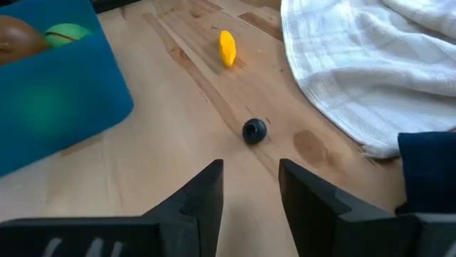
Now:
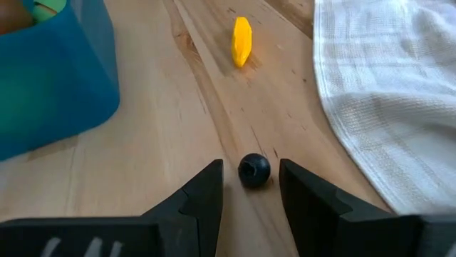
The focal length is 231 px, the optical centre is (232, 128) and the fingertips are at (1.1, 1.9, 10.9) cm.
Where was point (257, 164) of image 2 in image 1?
[257, 125]
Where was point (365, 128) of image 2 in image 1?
[331, 95]
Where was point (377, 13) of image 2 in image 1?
[329, 18]
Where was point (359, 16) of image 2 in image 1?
[316, 21]
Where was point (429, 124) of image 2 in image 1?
[375, 86]
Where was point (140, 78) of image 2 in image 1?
[146, 86]
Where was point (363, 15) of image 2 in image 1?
[319, 20]
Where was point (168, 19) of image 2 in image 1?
[160, 40]
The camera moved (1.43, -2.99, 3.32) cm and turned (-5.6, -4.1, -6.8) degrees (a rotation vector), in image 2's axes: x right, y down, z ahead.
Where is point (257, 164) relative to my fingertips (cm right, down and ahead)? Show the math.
Match in image 1: (257, 125)
Lens distortion: small
With the camera's turn undone = (257, 125) rotated by (5.6, 4.1, 6.8) degrees = (276, 106)
Disparity in y = 106 - 164 = -58 px
Pixels from centre = 106 - 128 = -22 px
Depth = (focal length * move down - pixels from centre * move ahead) / disparity = (231 * (-2.99) - (-22) * 3.32) / (-58) = (-690.69 - (-73.04)) / (-58) = -617.65 / (-58) = 10.6 cm
Right of the camera = (x - centre x) * depth / focal length = (257 - 232) * 10.6 / 231 = 1.1 cm
Down from the camera = (y - centre y) * depth / focal length = (164 - 128) * 10.6 / 231 = 1.7 cm
From the fingertips = (right, down, depth) - fingertips = (1.1, 1.7, 10.6) - (1.1, 1.9, 10.9) = (0.0, -0.2, -0.3) cm
Would the fingertips close on that exact spot? yes
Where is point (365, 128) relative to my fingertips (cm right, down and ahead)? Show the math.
Match in image 1: (331, 95)
Lens distortion: small
With the camera's turn undone = (331, 95) rotated by (5.6, 4.1, 6.8) degrees = (358, 84)
Disparity in y = 84 - 128 = -44 px
Pixels from centre = 84 - 128 = -44 px
Depth = (focal length * move down - pixels from centre * move ahead) / disparity = (231 * (-2.99) - (-44) * 3.32) / (-44) = (-690.69 - (-146.08)) / (-44) = -544.61 / (-44) = 12.4 cm
Right of the camera = (x - centre x) * depth / focal length = (365 - 232) * 12.4 / 231 = 7.1 cm
Down from the camera = (y - centre y) * depth / focal length = (128 - 128) * 12.4 / 231 = 0.0 cm
From the fingertips = (right, down, depth) - fingertips = (7.1, 0.0, 12.4) - (1.1, 1.9, 10.9) = (6.0, -1.9, 1.5) cm
Would the fingertips close on that exact spot? no
